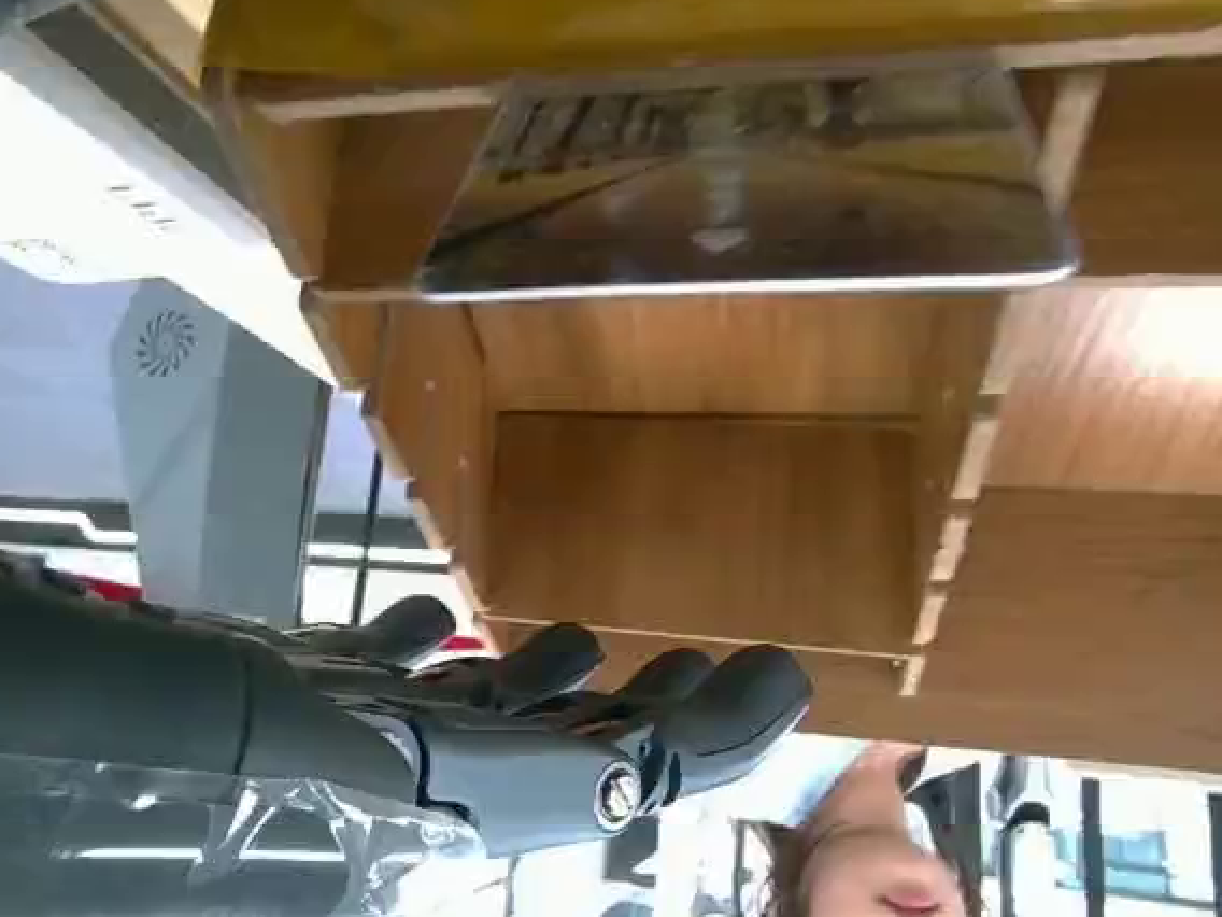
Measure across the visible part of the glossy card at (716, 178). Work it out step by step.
True span ≈ 5.4 cm
Opposite edges: (461, 185), (1037, 170)
Span in pixels = sqrt((1037 - 461)^2 + (185 - 170)^2) = 576 px
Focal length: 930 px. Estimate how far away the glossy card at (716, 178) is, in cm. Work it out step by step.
Distance = focal length * true span / span in pixels = 930 * 5.4 / 576 = 8.7 cm
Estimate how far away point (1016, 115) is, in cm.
8.7
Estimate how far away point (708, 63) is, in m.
0.10
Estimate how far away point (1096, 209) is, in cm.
11.4
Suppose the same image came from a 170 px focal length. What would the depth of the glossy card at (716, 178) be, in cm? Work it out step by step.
Distance = focal length * true span / span in pixels = 170 * 5.4 / 576 = 1.6 cm
